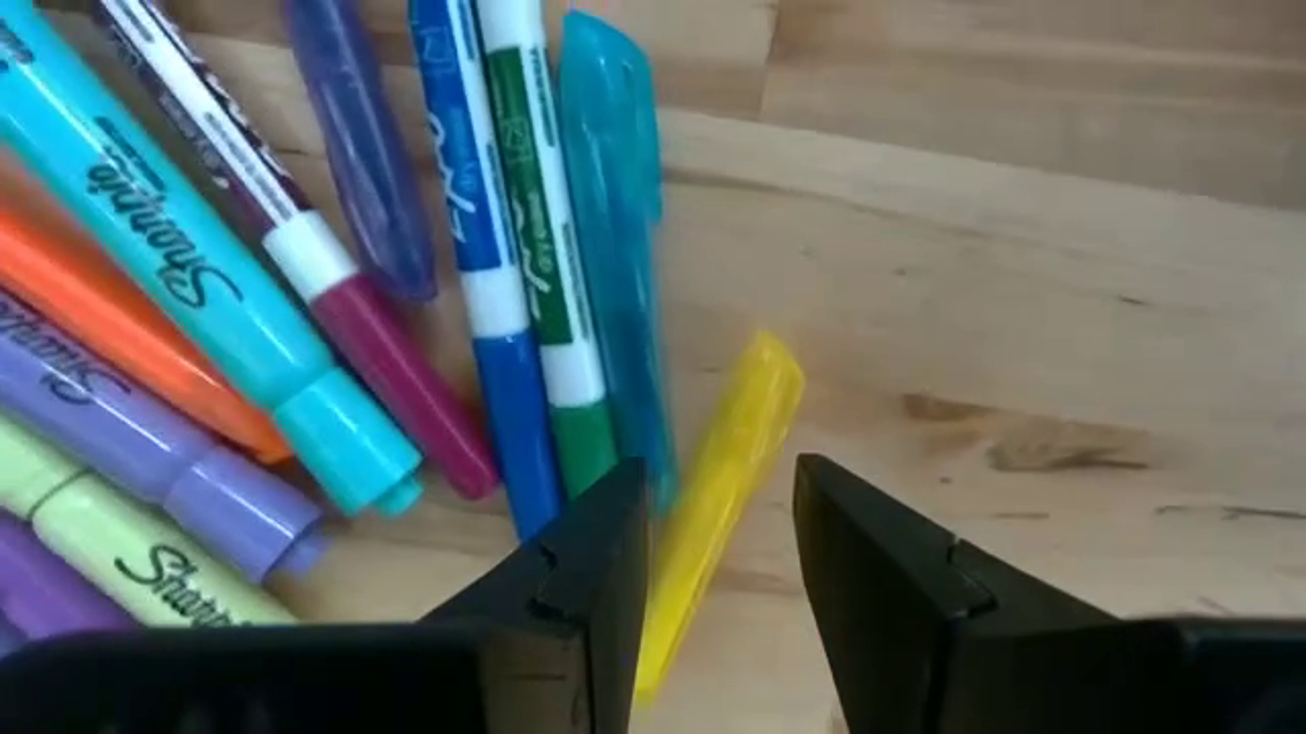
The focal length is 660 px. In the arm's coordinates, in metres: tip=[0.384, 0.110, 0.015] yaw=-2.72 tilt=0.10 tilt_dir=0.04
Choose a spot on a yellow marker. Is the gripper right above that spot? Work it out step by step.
Yellow marker: at (729, 416)
Where the gripper would land: (728, 439)
Error right in the picture ≈ 0.000 m
Error up in the picture ≈ 0.004 m
Picture right, in the arm's axes = (cos(yaw), sin(yaw)) = (cos(-2.72), sin(-2.72)) = (-0.912, -0.409)
Picture up, in the arm's axes = (-sin(yaw), cos(yaw)) = (0.409, -0.912)
Move = error right · picture right + error up · picture up = 0.000 · (-0.912, -0.409) + 0.004 · (0.409, -0.912) = (0.002, -0.004) m
Target = tip + move = (0.384, 0.110) + (0.002, -0.004) = (0.386, 0.106) m
Length of the move = √(0.002² + (-0.004)²) = 0.004 m
Lined up (within 0.02 m)? 0.004 < 0.02, so yes
